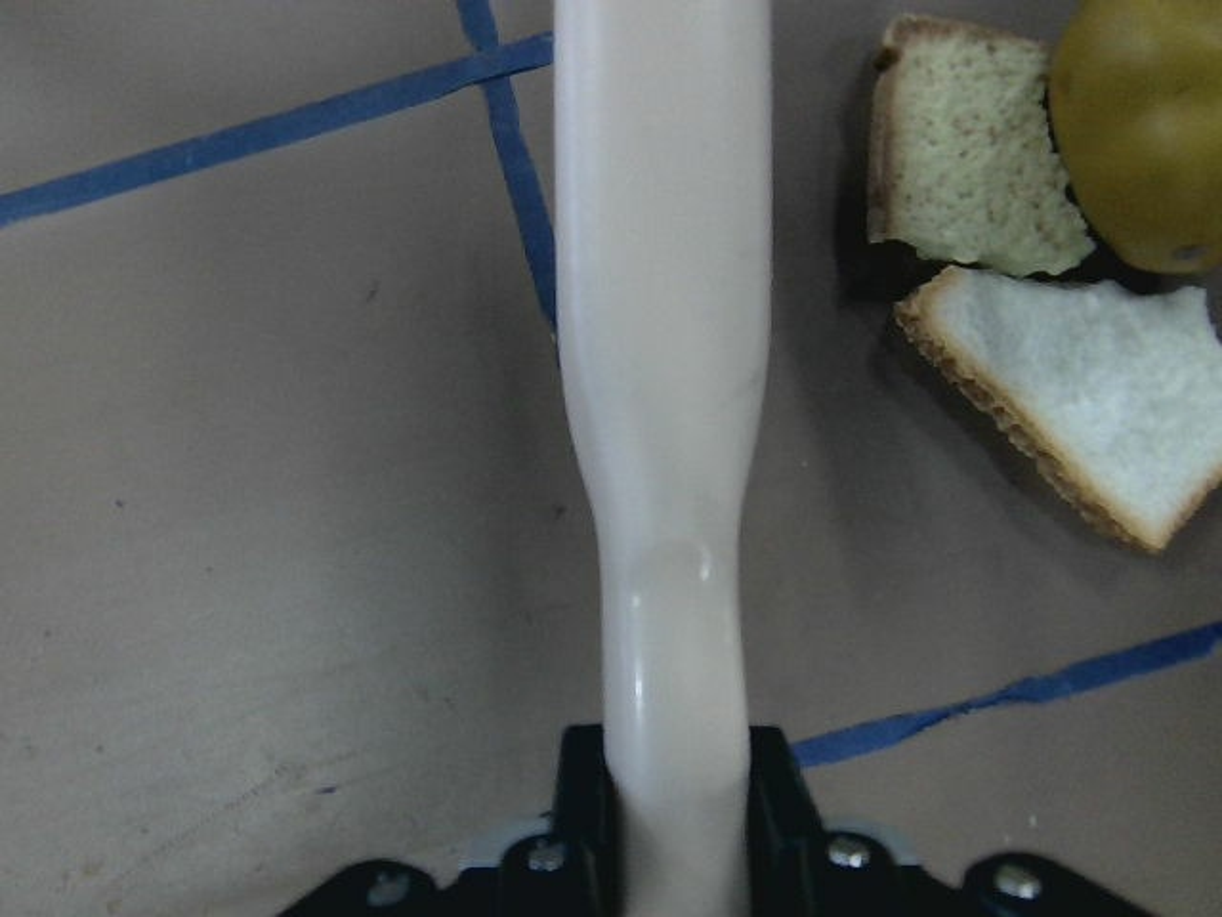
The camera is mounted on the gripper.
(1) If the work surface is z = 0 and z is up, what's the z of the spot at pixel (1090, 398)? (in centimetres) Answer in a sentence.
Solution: Its height is 1.8 centimetres.
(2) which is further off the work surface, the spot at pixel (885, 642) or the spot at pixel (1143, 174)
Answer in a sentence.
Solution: The spot at pixel (1143, 174) is higher.
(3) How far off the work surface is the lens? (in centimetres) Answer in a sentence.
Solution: The camera is at 28.7 centimetres.
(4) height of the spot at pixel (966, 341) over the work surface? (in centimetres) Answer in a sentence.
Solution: It's 1.8 centimetres up.
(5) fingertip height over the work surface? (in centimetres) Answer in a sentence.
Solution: I'd estimate 12.9 centimetres.
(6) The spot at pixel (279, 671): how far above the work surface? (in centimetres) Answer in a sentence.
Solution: It's 0.0 centimetres up.
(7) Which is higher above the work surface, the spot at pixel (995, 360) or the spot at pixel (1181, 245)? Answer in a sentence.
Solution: It's the spot at pixel (1181, 245).
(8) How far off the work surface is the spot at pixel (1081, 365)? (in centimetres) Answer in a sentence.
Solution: It's 1.8 centimetres up.
